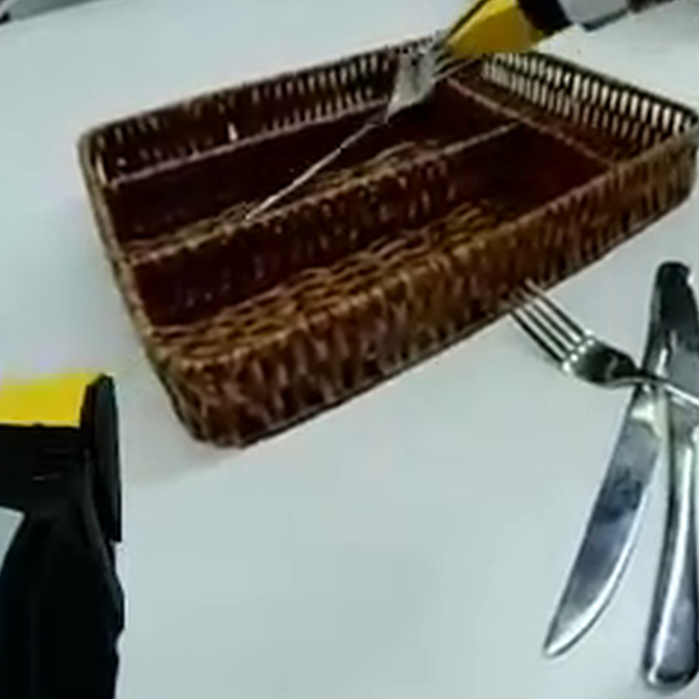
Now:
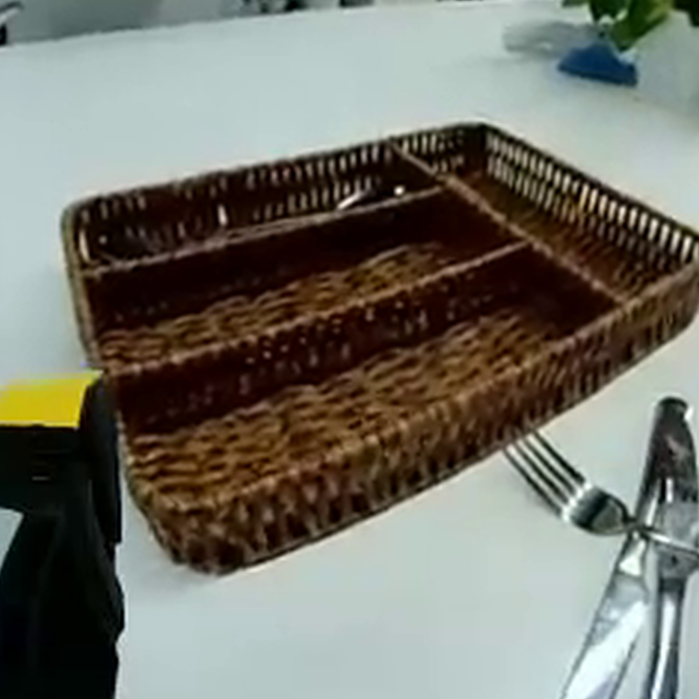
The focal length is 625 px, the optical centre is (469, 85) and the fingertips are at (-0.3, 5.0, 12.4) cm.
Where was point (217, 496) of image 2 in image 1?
[232, 352]
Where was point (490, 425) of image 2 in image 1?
[494, 284]
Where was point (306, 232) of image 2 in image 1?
[312, 131]
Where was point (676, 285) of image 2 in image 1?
[668, 152]
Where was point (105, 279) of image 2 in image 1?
[122, 188]
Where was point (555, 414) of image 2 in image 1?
[558, 279]
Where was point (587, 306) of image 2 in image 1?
[582, 175]
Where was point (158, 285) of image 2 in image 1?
[173, 193]
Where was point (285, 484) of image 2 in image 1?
[296, 338]
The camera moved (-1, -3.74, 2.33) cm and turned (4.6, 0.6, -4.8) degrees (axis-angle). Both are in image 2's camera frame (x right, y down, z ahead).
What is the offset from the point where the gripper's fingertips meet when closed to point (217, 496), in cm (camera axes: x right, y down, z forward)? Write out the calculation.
Same point in image 1: (232, 352)
Lens distortion: too large to triangulate
Depth by eye: about 17.2 cm
Right of the camera: about -8.9 cm
Down from the camera: about 14.4 cm
From the fingertips = (right, down, depth) - fingertips = (-8.9, 14.4, 17.2) - (-0.3, 5.0, 12.4) = (-8.6, 9.4, 4.8) cm
Would the fingertips close on that exact spot? no
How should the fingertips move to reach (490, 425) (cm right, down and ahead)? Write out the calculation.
Same point in image 1: (494, 284)
Lens distortion: too large to triangulate
Depth by eye: about 25.5 cm
Right of the camera: about 0.9 cm
Down from the camera: about 15.5 cm
From the fingertips = (right, down, depth) - fingertips = (0.9, 15.5, 25.5) - (-0.3, 5.0, 12.4) = (1.2, 10.5, 13.1) cm
Would the fingertips close on that exact spot? no
